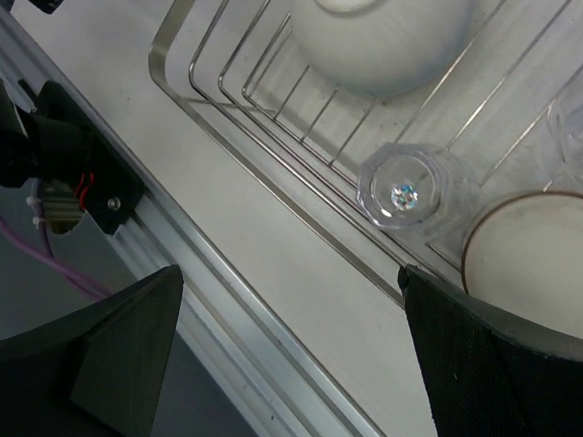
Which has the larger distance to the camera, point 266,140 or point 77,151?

Of point 266,140 and point 77,151, the one farther from the camera is point 77,151.

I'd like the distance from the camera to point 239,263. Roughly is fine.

The distance between the lens and point 239,263 is 35 centimetres.

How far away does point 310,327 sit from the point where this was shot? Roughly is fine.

By my estimate, point 310,327 is 32 centimetres from the camera.

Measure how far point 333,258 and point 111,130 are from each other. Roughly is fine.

The straight-line distance between point 333,258 and point 111,130 is 28 centimetres.

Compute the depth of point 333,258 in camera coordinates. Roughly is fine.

The camera depth at point 333,258 is 32 centimetres.

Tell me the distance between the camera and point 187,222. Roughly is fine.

Looking through the camera, point 187,222 is about 38 centimetres away.

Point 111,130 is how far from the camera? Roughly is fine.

From where the picture was taken, point 111,130 is about 42 centimetres away.

